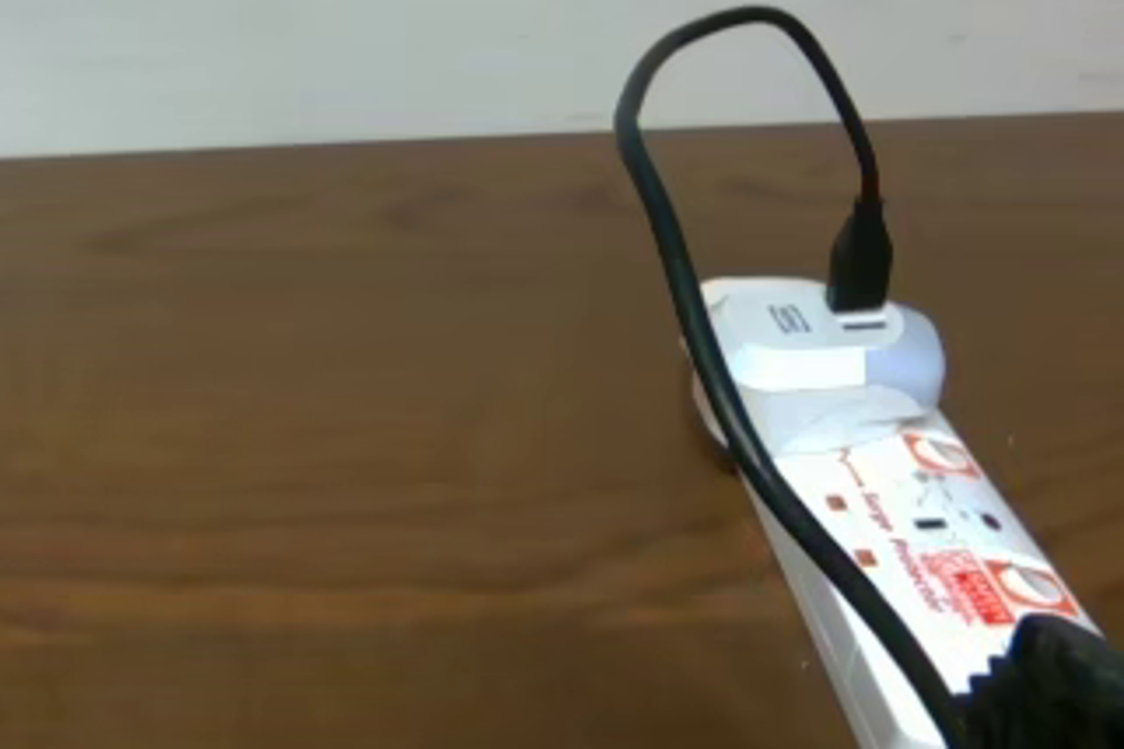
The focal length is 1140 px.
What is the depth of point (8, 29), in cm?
58.6
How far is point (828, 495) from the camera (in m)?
0.325
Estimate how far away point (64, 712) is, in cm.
30.3
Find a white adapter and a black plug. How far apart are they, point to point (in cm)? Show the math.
White adapter: pixel (838, 376), depth ≈ 32.6 cm
Black plug: pixel (863, 243), depth ≈ 33.9 cm
Gap in the image plane ≈ 4.1 cm
Depth gap = 33.9 - 32.6 = 1.3 cm
Distance = √(gap in the image plane² + depth gap²) = √(4.1² + 1.3²) = 4.3 cm
